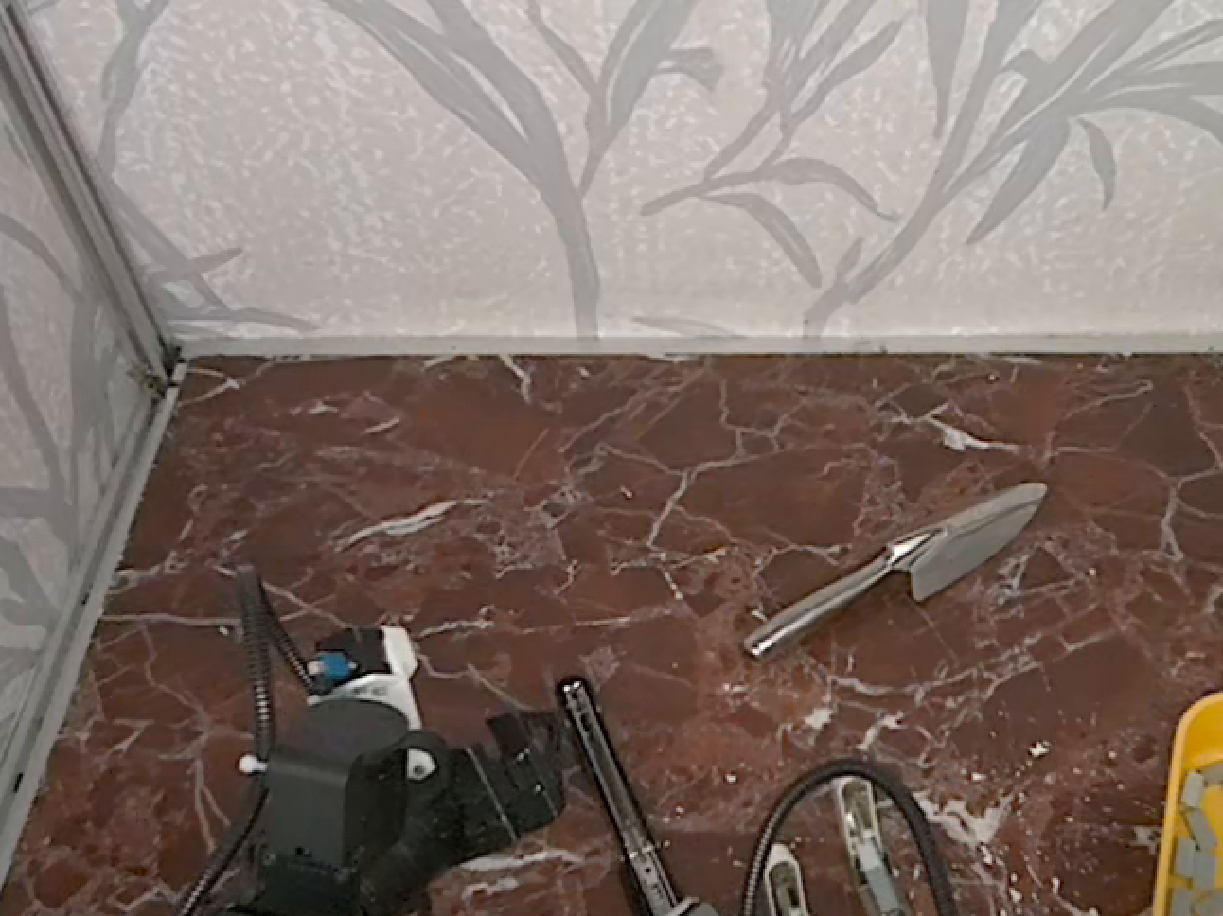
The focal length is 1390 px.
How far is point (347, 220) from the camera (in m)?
1.176
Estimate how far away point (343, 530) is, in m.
1.115
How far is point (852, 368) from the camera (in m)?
1.229
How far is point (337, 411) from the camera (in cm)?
120.1
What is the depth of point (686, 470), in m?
1.152
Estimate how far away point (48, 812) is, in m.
0.962
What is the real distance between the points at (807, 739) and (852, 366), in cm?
37.1
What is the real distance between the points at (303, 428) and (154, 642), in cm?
22.5
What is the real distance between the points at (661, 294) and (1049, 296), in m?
0.347
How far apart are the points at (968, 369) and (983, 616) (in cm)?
26.2
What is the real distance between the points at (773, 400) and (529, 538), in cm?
24.6
